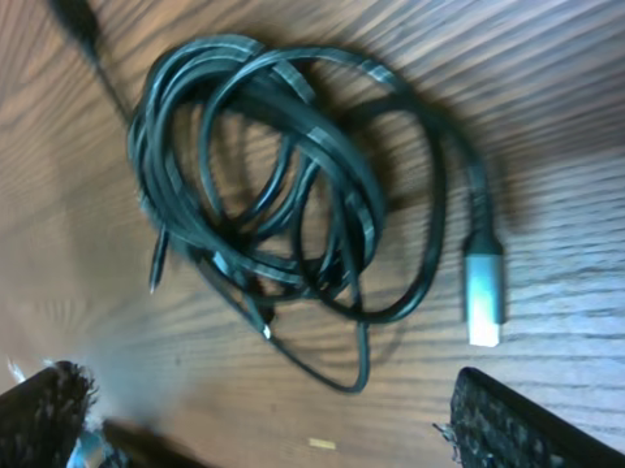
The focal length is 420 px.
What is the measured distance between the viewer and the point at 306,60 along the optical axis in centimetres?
13.9

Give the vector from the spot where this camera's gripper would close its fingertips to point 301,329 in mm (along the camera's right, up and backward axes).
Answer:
(3, -14, -122)

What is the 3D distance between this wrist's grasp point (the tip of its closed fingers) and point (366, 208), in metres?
0.062

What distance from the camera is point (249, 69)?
12.9 centimetres

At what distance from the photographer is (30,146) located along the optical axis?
282 mm

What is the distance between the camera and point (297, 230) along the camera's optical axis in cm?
15.6

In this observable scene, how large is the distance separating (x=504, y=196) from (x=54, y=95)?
9.58 inches

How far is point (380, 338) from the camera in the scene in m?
0.189

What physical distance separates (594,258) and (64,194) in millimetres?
309

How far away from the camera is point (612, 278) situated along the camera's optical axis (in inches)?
4.93

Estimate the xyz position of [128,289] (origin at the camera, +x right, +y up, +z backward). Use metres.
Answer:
(-0.141, -0.042, -0.312)

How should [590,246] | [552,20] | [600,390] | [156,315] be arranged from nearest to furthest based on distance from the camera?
[552,20] < [590,246] < [600,390] < [156,315]

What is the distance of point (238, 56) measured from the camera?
0.134m

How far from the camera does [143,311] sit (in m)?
0.314

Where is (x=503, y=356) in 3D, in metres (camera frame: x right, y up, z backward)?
(0.068, -0.044, -0.159)

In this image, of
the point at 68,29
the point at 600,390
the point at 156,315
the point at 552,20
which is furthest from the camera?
the point at 156,315

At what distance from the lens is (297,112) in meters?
0.128

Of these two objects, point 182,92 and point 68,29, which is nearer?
point 182,92

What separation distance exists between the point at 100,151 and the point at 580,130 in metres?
0.228

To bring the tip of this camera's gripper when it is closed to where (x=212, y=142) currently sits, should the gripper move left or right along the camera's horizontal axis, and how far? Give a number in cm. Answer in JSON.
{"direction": "left", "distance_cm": 3.5}

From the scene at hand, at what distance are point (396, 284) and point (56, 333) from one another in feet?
1.627

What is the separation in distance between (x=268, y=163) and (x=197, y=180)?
0.139 ft

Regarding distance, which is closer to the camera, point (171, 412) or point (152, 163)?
point (152, 163)

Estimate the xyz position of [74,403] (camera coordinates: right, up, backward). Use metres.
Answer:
(-0.048, -0.035, -0.082)

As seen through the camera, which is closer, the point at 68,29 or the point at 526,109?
the point at 526,109

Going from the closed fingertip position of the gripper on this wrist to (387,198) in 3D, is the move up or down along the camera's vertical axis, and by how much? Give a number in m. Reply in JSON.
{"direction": "up", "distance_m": 0.047}

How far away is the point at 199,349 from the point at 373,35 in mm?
239
